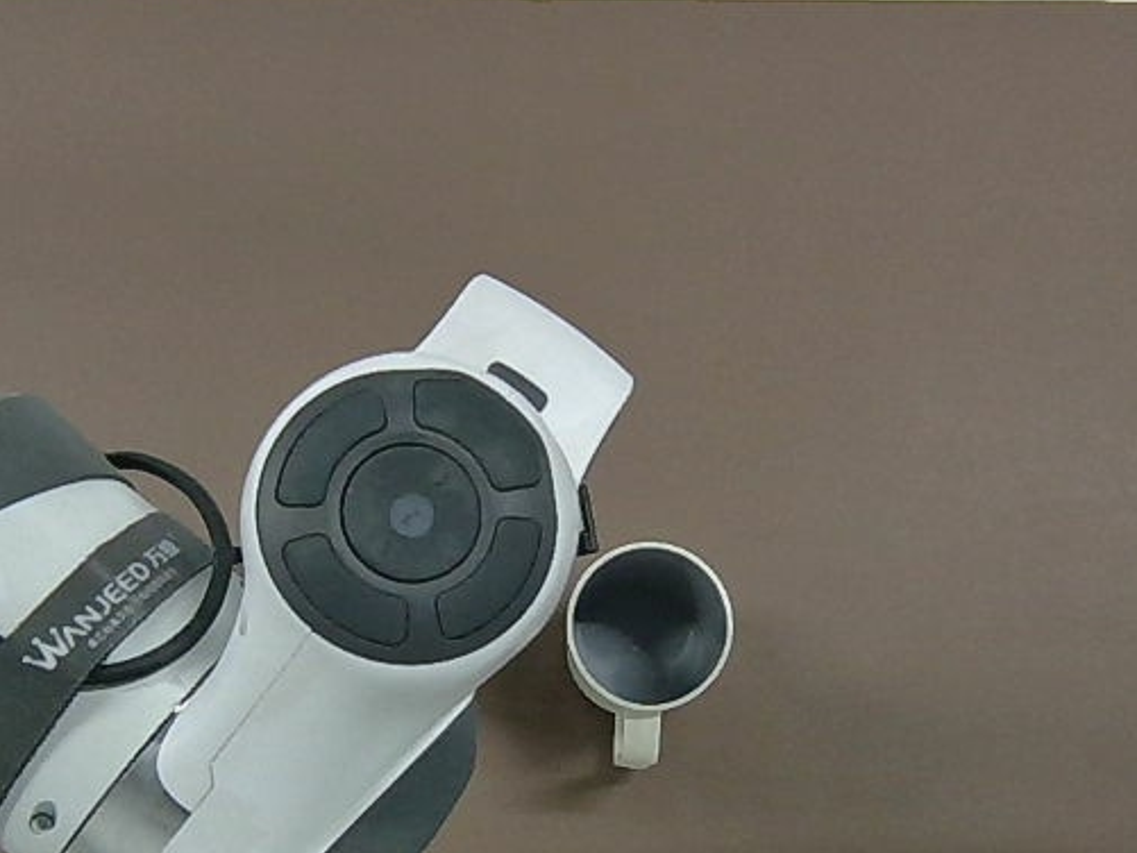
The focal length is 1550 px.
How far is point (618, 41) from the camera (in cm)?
89.1
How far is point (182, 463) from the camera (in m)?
0.875
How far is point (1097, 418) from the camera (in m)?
0.875
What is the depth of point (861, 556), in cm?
86.6
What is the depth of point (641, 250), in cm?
88.3
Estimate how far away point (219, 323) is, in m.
0.879
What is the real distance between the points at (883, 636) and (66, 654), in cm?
57.3
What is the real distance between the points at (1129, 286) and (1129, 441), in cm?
8.9
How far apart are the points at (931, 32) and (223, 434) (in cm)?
46.5
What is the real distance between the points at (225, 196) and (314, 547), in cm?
60.3
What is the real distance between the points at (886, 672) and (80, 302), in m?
0.496
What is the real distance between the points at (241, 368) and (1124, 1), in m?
0.553
